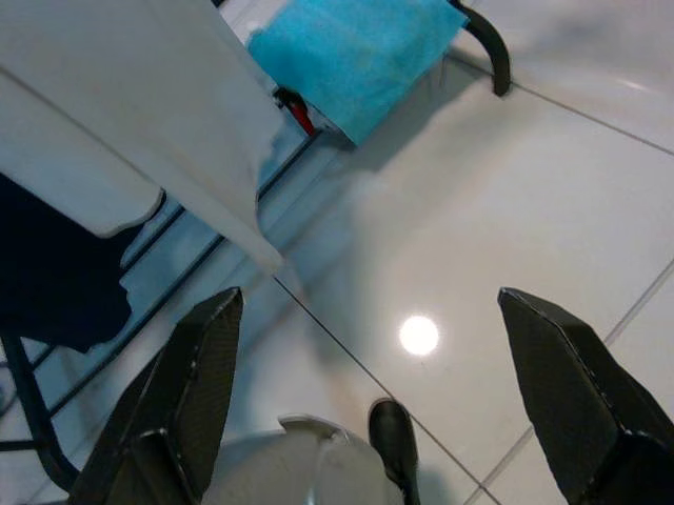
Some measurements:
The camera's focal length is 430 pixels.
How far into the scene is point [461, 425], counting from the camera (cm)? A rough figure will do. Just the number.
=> 60
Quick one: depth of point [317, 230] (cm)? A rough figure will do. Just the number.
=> 83
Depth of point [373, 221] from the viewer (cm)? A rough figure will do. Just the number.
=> 79
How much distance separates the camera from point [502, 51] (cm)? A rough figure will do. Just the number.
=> 74
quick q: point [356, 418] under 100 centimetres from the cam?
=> Yes.
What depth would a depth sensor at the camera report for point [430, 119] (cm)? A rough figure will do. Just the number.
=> 84
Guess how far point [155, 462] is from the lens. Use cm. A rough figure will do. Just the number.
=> 7
